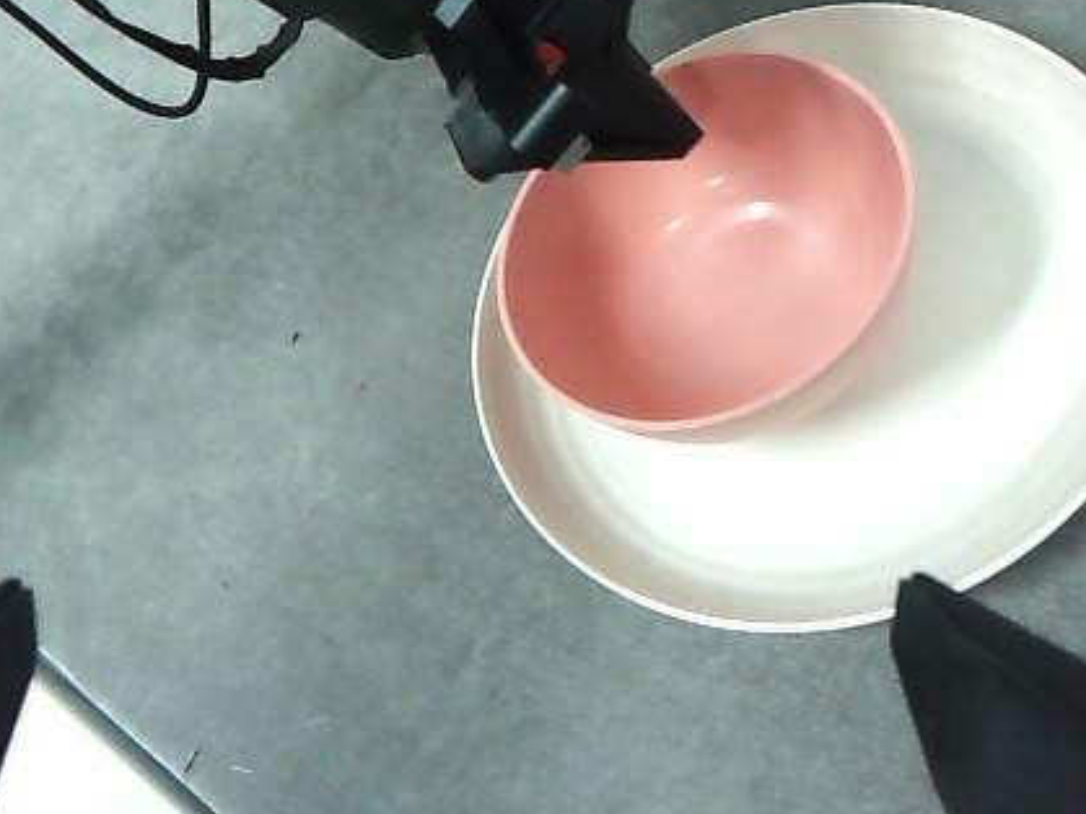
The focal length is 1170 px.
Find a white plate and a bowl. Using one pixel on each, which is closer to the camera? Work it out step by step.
White plate: pixel (999, 387), depth ≈ 32.4 cm
Bowl: pixel (688, 291), depth ≈ 38.1 cm
Comparison: 32.4 < 38.1
Closer to the camera: white plate
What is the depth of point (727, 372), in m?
0.362
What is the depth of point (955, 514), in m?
0.313
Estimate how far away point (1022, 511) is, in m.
0.299
